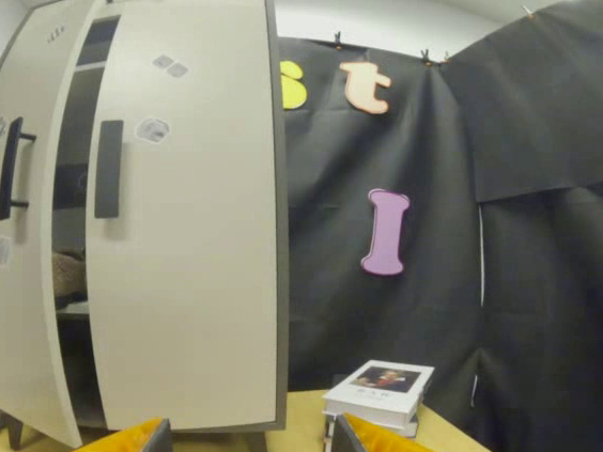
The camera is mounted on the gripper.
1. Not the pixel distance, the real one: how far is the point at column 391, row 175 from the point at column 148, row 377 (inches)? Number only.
37.2
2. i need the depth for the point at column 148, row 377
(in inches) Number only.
14.9
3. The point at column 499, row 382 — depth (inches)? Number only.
35.2
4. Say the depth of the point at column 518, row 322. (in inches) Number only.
34.9
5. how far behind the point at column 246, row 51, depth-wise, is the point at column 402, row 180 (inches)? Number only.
22.8
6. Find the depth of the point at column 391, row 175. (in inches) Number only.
42.1
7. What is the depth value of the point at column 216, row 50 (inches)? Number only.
18.8
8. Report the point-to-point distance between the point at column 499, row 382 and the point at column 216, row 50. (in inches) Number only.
49.5
